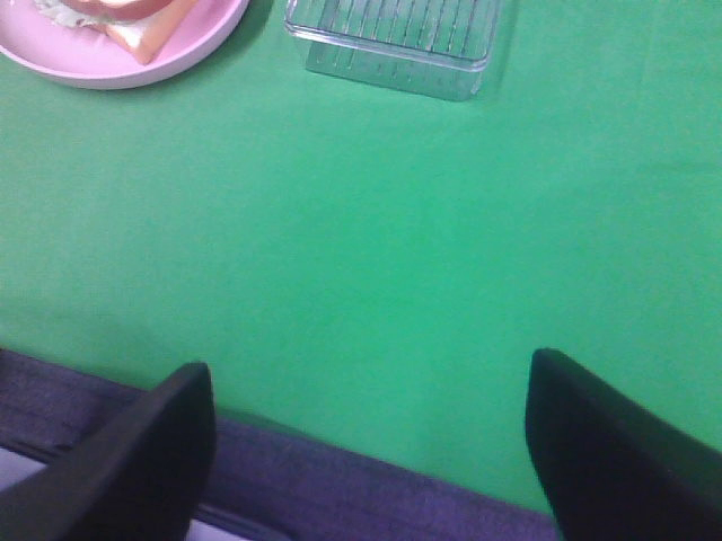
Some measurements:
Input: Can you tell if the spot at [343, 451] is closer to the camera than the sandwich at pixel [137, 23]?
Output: Yep
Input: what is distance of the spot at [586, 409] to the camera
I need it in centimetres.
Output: ~9.3 centimetres
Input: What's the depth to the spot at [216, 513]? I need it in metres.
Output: ~0.311 metres
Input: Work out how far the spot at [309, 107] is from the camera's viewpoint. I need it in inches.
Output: ~15.5 inches
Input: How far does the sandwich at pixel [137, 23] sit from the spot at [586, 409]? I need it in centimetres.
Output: ~39.8 centimetres
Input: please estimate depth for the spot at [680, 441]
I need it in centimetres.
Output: ~8.3 centimetres
